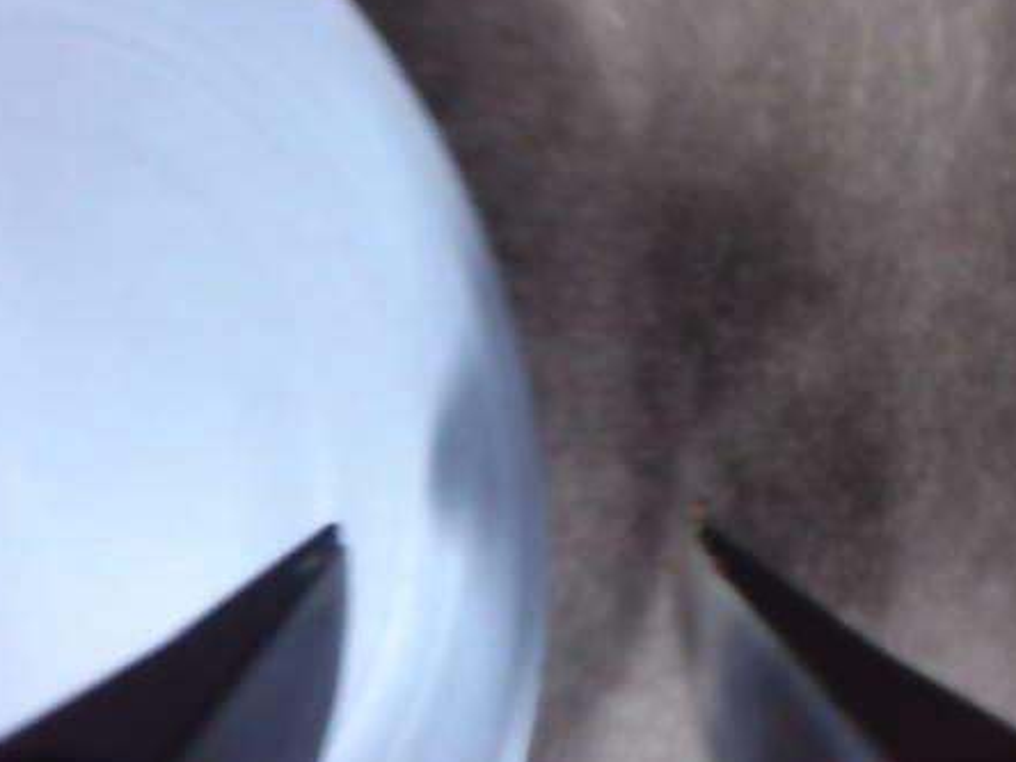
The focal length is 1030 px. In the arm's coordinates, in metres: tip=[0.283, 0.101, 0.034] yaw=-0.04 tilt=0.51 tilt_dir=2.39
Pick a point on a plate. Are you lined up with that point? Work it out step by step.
Plate: pixel (65, 332)
Where the gripper would land: (585, 555)
Gap right in the picture ≈ -0.086 m
Gap up in the picture ≈ 0.030 m
Picture right, in the arm's axes = (cos(yaw), sin(yaw)) = (cos(-0.04), sin(-0.04)) = (0.999, -0.040)
Picture up, in the arm's axes = (-sin(yaw), cos(yaw)) = (0.040, 0.999)
Move = gap right × picture right + gap up × picture up = -0.086 × (0.999, -0.040) + 0.030 × (0.040, 0.999) = (-0.085, 0.033) m
Target = tip + move = (0.283, 0.101) + (-0.085, 0.033) = (0.198, 0.134) m
Length of the move = √((-0.085)² + 0.033²) = 0.091 m
Lined up (within 0.02 m)? 0.091 ≥ 0.02, so no
